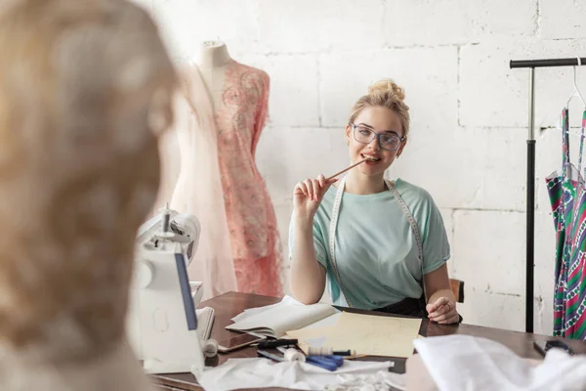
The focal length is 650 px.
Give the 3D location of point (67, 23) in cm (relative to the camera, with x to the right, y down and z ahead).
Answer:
(-14, -10, 40)

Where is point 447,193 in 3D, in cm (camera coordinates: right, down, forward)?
(64, -1, 271)

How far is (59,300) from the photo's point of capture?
411 millimetres

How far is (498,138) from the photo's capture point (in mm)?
2578

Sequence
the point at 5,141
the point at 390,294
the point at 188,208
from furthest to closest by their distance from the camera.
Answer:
the point at 188,208
the point at 390,294
the point at 5,141

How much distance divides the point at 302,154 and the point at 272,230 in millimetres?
505

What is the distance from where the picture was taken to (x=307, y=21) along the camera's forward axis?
9.53 feet

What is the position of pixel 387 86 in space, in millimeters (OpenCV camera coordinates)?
(299, -346, 2076)

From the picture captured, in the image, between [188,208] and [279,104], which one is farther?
[279,104]

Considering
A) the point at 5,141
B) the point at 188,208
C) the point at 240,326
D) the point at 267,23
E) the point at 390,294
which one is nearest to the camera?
the point at 5,141

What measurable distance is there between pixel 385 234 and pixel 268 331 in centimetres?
63

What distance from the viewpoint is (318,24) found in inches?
113

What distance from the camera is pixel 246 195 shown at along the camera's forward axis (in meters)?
2.55

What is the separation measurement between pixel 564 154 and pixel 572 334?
533 millimetres

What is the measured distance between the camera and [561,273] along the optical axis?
2020mm

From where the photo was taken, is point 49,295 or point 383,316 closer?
point 49,295

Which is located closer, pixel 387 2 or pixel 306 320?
pixel 306 320

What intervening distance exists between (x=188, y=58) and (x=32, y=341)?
9.44ft

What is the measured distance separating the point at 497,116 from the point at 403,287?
37.4 inches

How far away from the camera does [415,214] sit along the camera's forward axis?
81.1 inches

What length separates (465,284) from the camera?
2752mm

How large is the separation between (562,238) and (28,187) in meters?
1.90

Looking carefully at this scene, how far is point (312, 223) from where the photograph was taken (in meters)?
1.89
